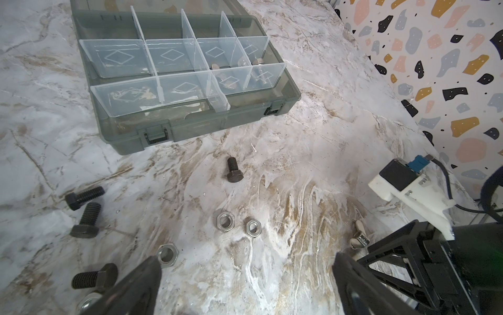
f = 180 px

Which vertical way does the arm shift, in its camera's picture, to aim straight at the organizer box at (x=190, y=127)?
up
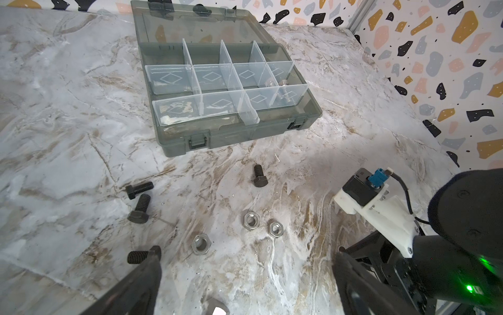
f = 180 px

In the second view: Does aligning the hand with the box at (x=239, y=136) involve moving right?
nope
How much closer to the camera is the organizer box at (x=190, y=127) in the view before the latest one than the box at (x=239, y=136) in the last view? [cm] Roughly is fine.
6
